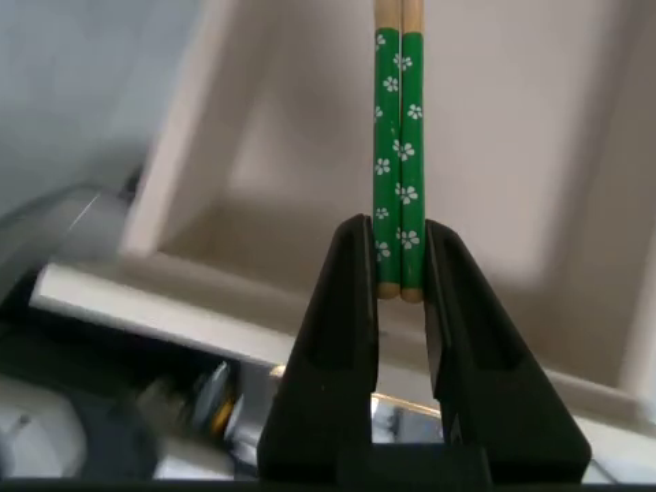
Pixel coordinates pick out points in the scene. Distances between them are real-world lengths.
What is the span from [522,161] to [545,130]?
3.8 centimetres

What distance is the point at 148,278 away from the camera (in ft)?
0.912

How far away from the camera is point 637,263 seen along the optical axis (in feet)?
1.003

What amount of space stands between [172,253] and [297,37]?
0.230 meters

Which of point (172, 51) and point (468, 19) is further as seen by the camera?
point (172, 51)

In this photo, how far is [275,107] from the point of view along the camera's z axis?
0.418 m

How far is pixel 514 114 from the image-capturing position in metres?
0.419

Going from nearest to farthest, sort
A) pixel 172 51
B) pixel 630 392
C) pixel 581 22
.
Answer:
pixel 630 392 → pixel 581 22 → pixel 172 51

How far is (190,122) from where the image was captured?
280 millimetres

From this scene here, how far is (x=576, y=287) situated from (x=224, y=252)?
31.5 cm

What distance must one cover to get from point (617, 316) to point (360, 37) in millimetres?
323

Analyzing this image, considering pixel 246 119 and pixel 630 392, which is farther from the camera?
pixel 246 119

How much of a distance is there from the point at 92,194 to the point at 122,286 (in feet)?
1.356

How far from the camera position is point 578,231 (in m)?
0.392

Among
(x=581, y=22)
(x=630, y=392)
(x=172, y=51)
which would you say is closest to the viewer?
(x=630, y=392)

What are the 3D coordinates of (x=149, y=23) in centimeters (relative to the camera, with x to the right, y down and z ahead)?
(-30.6, -38.3, 79.7)

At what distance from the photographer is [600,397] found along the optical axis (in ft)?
0.884

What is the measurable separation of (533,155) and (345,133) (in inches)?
7.23

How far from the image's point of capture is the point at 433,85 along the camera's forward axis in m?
0.414

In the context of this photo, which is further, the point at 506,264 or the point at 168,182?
the point at 506,264

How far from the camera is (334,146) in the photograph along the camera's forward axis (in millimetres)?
422

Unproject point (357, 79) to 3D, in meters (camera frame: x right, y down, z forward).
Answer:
(0.028, -0.155, 0.419)

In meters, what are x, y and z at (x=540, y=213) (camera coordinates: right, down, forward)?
(0.207, -0.031, 0.423)
